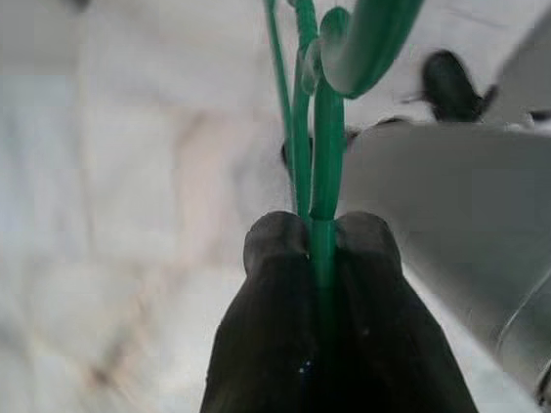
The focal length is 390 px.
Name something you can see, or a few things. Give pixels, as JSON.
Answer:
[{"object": "thin green wire hanger", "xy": [328, 128]}]

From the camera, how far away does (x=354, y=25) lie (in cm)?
6.7

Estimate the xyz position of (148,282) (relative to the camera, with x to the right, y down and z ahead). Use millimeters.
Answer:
(-206, 125, 639)

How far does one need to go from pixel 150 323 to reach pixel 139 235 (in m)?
0.151

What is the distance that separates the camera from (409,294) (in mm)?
67

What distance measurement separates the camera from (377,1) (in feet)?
0.204

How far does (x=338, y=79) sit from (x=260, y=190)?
54.3 cm

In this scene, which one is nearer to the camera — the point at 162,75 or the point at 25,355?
the point at 162,75

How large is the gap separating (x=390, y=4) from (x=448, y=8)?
24.26 inches

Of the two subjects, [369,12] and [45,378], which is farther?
[45,378]

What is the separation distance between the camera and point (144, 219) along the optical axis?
62.2cm

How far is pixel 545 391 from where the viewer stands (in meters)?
0.119

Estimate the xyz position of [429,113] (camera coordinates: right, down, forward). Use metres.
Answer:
(0.236, -0.142, 0.595)

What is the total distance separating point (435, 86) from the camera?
22.61 inches

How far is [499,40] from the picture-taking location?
0.576 metres

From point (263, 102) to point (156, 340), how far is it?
1.403 feet

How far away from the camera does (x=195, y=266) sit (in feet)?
2.083
